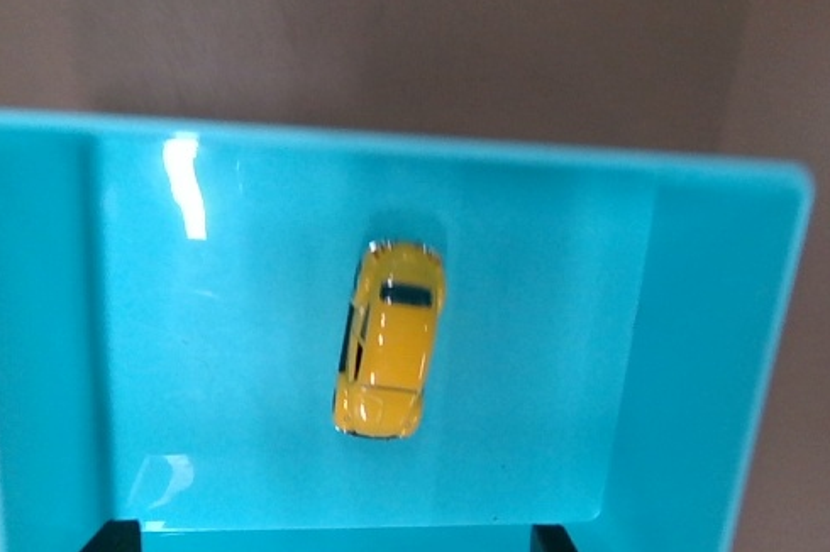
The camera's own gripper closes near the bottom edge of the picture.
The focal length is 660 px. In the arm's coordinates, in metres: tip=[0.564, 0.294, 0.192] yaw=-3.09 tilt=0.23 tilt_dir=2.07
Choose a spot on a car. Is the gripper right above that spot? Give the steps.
Car: pixel (388, 337)
Spot straight below the gripper: (324, 329)
Error right in the picture: about 0.027 m
Error up in the picture: about 0.006 m
Picture right, in the arm's axes = (cos(yaw), sin(yaw)) = (cos(-3.09), sin(-3.09)) = (-0.999, -0.052)
Picture up, in the arm's axes = (-sin(yaw), cos(yaw)) = (0.052, -0.999)
Move = error right * picture right + error up * picture up = 0.027 * (-0.999, -0.052) + 0.006 * (0.052, -0.999) = (-0.027, -0.007) m
Goal = tip + move = (0.564, 0.294) + (-0.027, -0.007) = (0.537, 0.287) m
Length of the move = sqrt((-0.027)^2 + (-0.007)^2) = 0.028 m
Lined up (within 0.02 m)? 0.028 >= 0.02, so no
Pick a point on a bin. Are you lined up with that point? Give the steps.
Bin: pixel (29, 383)
Spot straight below the gripper: (324, 329)
Error right in the picture: about -0.111 m
Error up in the picture: about 0.005 m, ignoring height (the point only appears below the landing spot because of the viewpoint)
Picture right, in the arm's axes = (cos(yaw), sin(yaw)) = (cos(-3.09), sin(-3.09)) = (-0.999, -0.052)
Picture up, in the arm's axes = (-sin(yaw), cos(yaw)) = (0.052, -0.999)
Move = error right * picture right + error up * picture up = -0.111 * (-0.999, -0.052) + 0.005 * (0.052, -0.999) = (0.111, 0.001) m
Goal = tip + move = (0.564, 0.294) + (0.111, 0.001) = (0.675, 0.295) m
Length of the move = sqrt(0.111^2 + 0.001^2) = 0.111 m
Lined up (within 0.02 m)? 0.111 >= 0.02, so no
